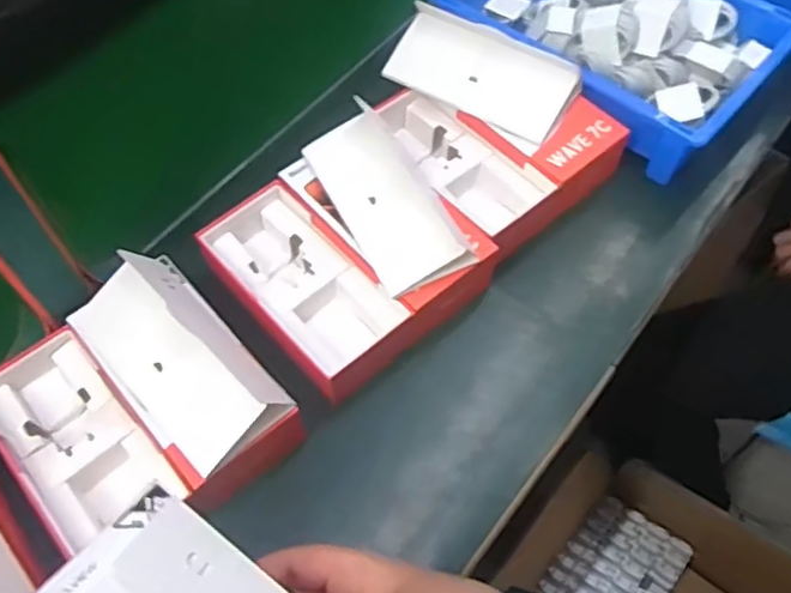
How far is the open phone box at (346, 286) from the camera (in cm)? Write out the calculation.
Edge pixels: (261, 328), (436, 193)
Actual size ~ 18.3 cm
Size in the image = sqrt((436 - 261)**2 + (328 - 193)**2) = 221 px
Focal length ~ 730 px
Depth = focal length * actual size / size in the image = 730 * 18.3 / 221 = 60.4 cm
